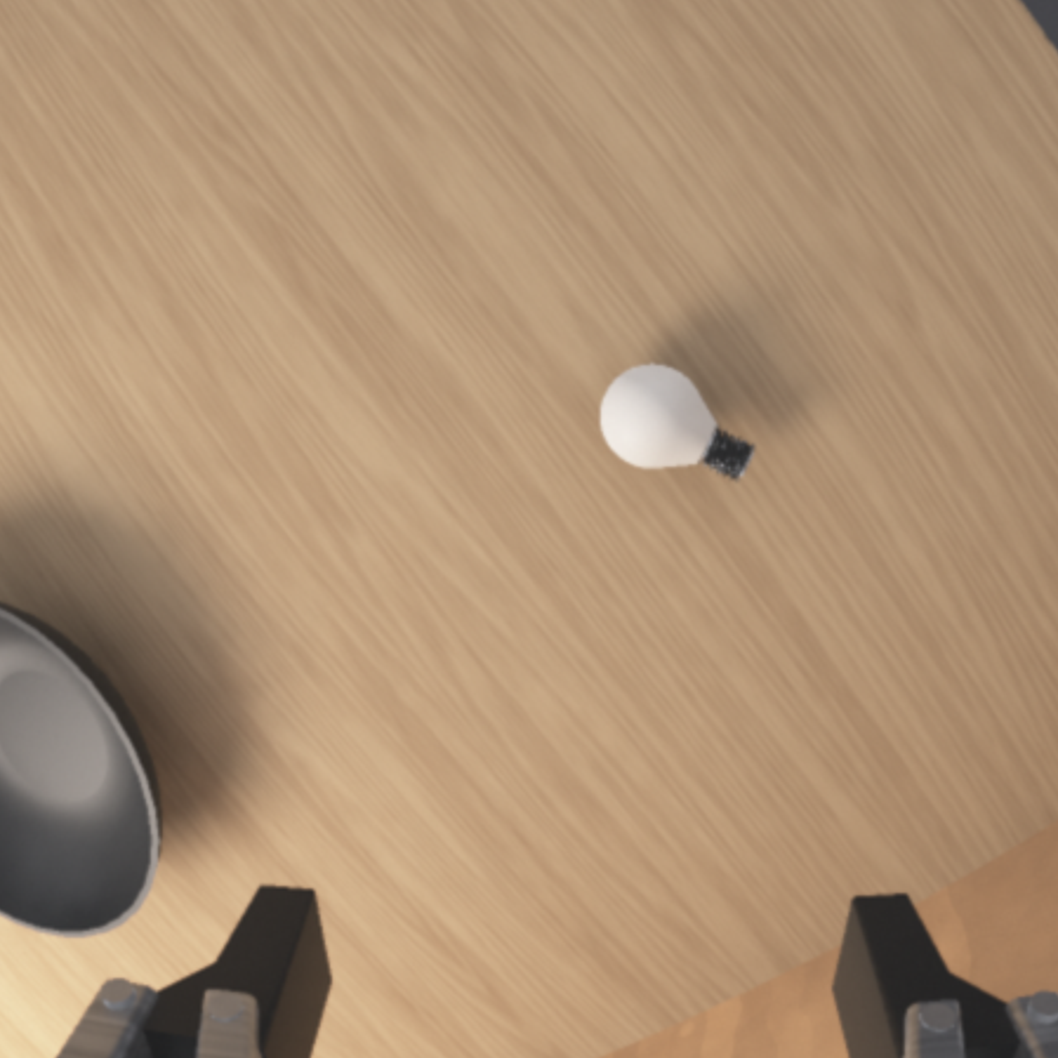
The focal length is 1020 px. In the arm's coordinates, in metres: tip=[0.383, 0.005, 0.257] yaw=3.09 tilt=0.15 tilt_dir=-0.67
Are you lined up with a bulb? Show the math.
Bulb: pixel (668, 425)
Going straight down, the gripper lands at: (665, 549)
Error right in the image ≈ 0.001 m
Error up in the image ≈ 0.047 m
Image right, in the arm's axes = (cos(yaw), sin(yaw)) = (cos(3.09), sin(3.09)) = (-0.999, 0.052)
Image up, in the arm's axes = (-sin(yaw), cos(yaw)) = (-0.052, -0.999)
Move = error right × image right + error up × image up = 0.001 × (-0.999, 0.052) + 0.047 × (-0.052, -0.999) = (-0.003, -0.047) m
New position = tip + move = (0.383, 0.005) + (-0.003, -0.047) = (0.380, -0.042) m
Distance to move = √((-0.003)² + (-0.047)²) = 0.047 m
Lined up (within 0.02 m)? 0.047 ≥ 0.02, so no
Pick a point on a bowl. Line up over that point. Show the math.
Bowl: pixel (12, 764)
Going straight down, the gripper lands at: (665, 549)
Error right in the image ≈ -0.282 m
Error up in the image ≈ -0.116 m
Image right, in the arm's axes = (cos(yaw), sin(yaw)) = (cos(3.09), sin(3.09)) = (-0.999, 0.052)
Image up, in the arm's axes = (-sin(yaw), cos(yaw)) = (-0.052, -0.999)
Move = error right × image right + error up × image up = -0.282 × (-0.999, 0.052) + (-0.116) × (-0.052, -0.999) = (0.288, 0.101) m
New position = tip + move = (0.383, 0.005) + (0.288, 0.101) = (0.671, 0.106) m
Distance to move = √(0.288² + 0.101²) = 0.305 m
Already lined up (within 0.02 m)? 0.305 ≥ 0.02, so no
